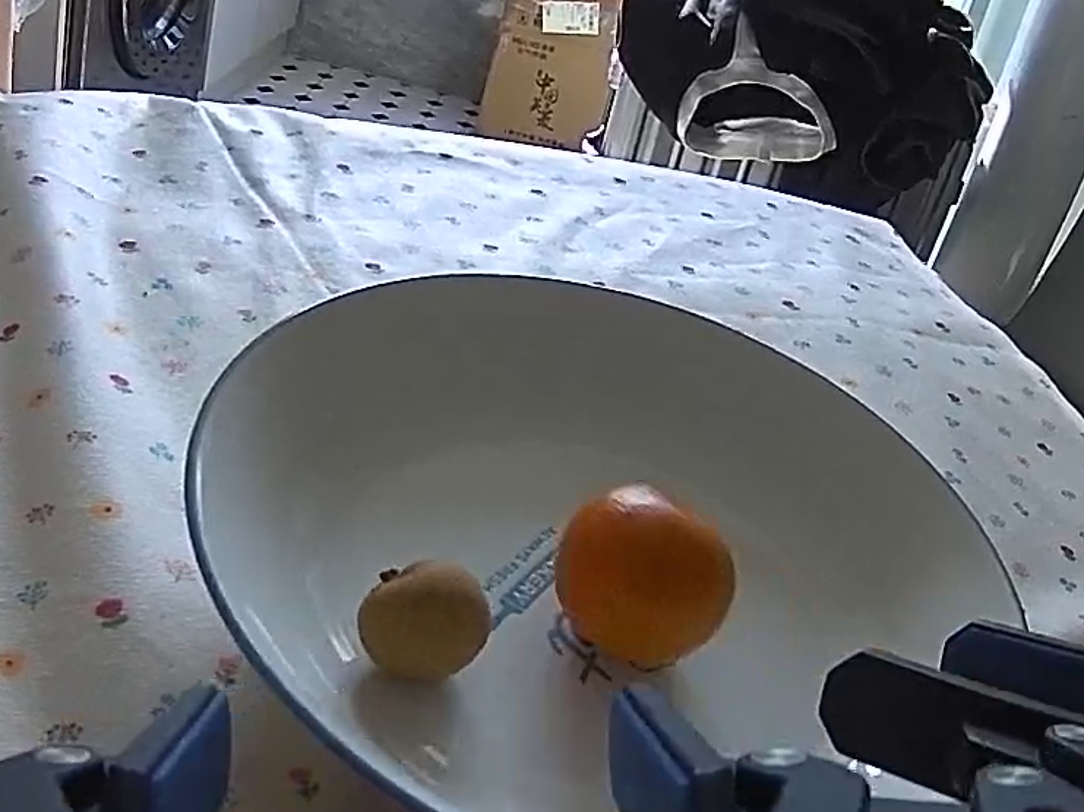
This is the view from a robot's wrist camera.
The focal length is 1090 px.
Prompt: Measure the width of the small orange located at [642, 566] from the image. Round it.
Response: It's about 4 cm across.

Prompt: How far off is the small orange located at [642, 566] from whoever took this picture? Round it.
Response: 24 cm, roughly.

